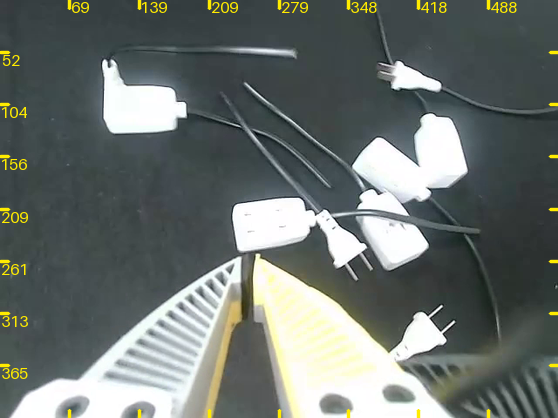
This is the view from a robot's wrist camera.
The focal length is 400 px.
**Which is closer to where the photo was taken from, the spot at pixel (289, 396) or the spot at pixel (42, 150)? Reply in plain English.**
The nearer one is the spot at pixel (289, 396).

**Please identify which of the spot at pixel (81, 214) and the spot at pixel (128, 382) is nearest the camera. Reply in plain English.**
The closer one is the spot at pixel (128, 382).

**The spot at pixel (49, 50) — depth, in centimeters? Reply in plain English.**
Somewhere near 31.4 cm.

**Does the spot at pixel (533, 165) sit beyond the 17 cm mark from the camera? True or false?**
True

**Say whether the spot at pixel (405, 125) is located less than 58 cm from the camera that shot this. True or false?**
True

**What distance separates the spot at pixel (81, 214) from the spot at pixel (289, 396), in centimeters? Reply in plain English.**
Around 24.1 cm.

